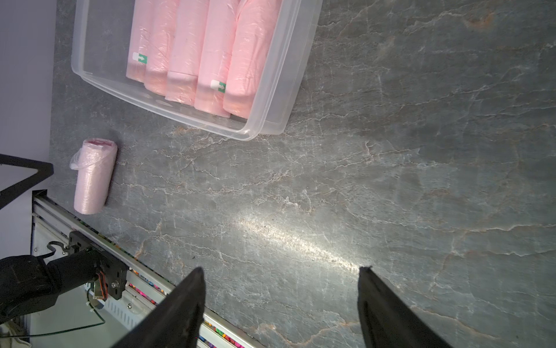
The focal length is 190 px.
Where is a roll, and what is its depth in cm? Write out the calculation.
Position in the image: (93, 160)
Opposite edges: (80, 213), (98, 138)
Span in the image = √((98 − 80)² + (213 − 138)²) = 77 px
Physical span ≈ 13.7 cm
Depth = focal length × physical span / span in the image = 190 × 13.7 / 77 = 33.8 cm
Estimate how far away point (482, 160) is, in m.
0.177
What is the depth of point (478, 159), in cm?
17.8
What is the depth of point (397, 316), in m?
0.062
